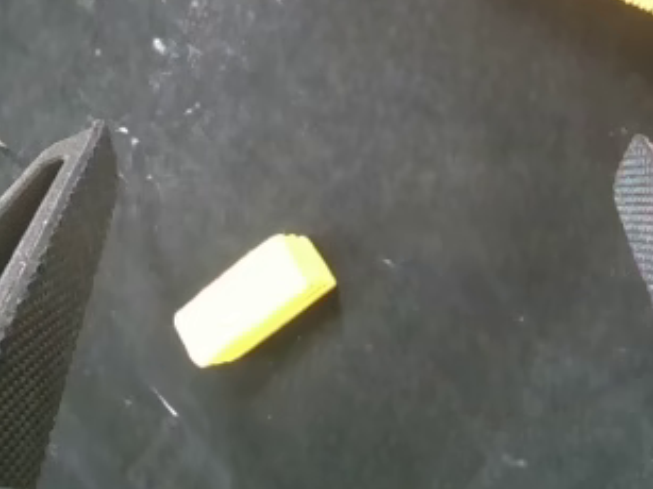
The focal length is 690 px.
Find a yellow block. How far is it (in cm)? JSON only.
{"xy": [279, 279], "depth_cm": 29.4}
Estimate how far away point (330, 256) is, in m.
0.318
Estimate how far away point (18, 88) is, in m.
0.414
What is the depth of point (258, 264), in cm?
29.9
